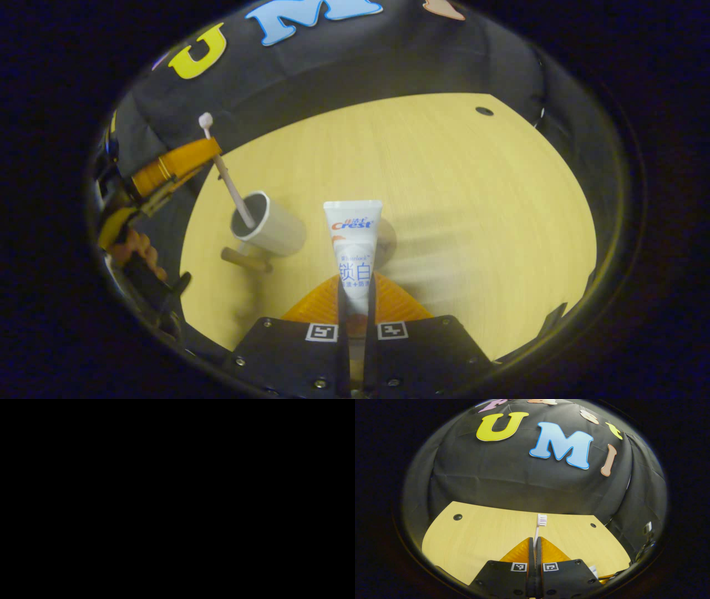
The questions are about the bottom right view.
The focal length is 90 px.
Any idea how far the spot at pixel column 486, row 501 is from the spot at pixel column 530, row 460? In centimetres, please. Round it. approx. 40 cm
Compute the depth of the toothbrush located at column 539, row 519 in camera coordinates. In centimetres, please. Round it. approx. 15 cm
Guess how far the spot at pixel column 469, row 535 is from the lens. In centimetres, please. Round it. approx. 29 cm
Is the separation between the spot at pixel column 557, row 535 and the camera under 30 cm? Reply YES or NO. NO
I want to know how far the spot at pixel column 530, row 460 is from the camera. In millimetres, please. approx. 449 mm
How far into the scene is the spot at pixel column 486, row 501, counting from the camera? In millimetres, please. approx. 531 mm
